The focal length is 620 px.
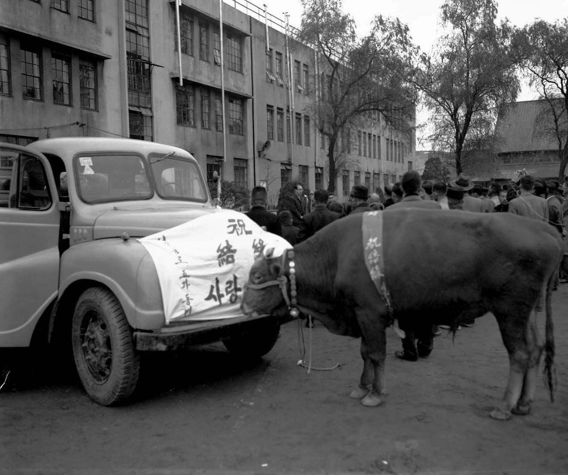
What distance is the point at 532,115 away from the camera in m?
57.2

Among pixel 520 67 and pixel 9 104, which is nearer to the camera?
pixel 9 104

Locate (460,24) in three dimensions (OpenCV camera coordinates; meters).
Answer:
(9.06, -10.94, 31.97)

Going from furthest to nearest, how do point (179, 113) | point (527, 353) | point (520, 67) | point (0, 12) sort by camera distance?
point (520, 67)
point (179, 113)
point (0, 12)
point (527, 353)

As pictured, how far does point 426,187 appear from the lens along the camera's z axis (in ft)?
32.5

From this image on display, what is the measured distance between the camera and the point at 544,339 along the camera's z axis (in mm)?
5188

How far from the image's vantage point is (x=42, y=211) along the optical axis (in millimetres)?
6082

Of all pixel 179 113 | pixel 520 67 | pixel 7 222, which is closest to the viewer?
pixel 7 222

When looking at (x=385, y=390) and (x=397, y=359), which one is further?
(x=397, y=359)

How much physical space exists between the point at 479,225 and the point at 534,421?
5.14 ft

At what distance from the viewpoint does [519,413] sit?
16.2 ft

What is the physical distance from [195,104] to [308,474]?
85.7 ft

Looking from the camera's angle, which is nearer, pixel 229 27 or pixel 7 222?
pixel 7 222

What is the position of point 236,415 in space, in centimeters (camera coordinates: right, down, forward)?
(-40, 147, 517)

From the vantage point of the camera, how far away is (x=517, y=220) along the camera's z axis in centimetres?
484

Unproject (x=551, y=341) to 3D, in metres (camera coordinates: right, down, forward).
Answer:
(2.13, 0.83, 4.98)

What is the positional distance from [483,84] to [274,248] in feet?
95.2

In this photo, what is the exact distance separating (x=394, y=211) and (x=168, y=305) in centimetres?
202

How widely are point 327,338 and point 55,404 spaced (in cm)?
370

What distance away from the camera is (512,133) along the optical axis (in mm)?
56688

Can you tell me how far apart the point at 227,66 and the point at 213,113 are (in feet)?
9.55

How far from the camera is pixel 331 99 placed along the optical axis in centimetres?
3103

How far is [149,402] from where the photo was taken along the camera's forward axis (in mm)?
5559
